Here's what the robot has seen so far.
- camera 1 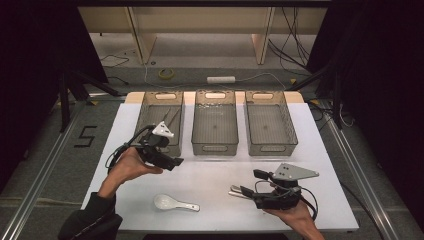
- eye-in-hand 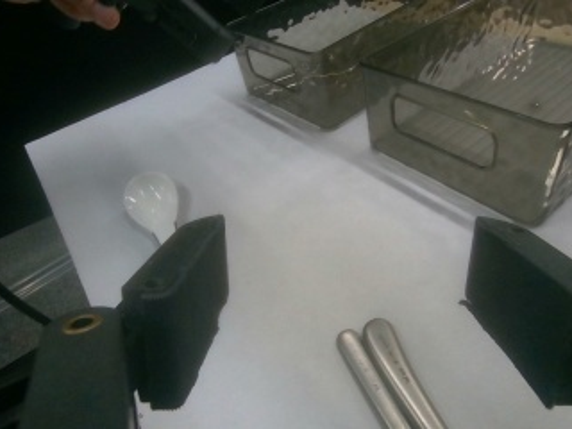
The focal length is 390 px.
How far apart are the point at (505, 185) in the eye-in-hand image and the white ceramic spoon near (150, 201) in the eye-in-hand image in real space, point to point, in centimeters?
26.2cm
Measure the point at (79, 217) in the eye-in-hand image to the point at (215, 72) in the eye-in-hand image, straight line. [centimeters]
26.5cm
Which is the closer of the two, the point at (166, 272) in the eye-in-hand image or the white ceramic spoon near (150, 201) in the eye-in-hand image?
the point at (166, 272) in the eye-in-hand image
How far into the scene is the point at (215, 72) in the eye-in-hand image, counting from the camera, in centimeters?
51.7cm
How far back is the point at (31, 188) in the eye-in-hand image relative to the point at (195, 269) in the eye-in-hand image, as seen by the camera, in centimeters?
114.8cm
